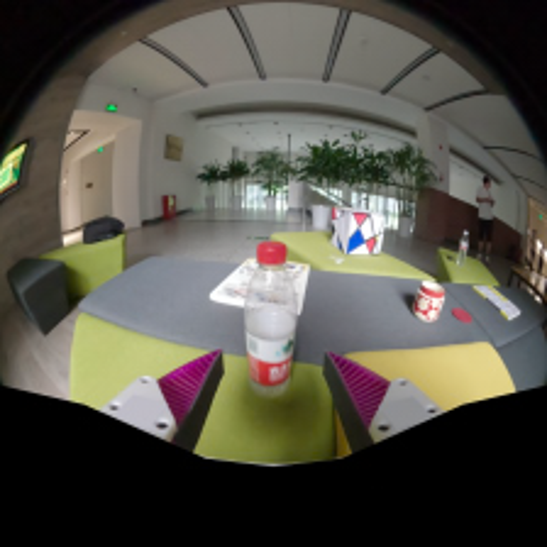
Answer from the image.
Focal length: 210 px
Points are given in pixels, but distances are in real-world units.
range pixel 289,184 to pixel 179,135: 10.5 feet
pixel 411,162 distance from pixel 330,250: 12.1 feet
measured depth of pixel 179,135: 14.0 feet
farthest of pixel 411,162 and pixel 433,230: pixel 433,230
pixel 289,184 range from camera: 15.7 feet
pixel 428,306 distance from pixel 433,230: 14.7 feet
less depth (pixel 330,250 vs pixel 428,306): pixel 428,306
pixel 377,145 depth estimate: 18.3 feet
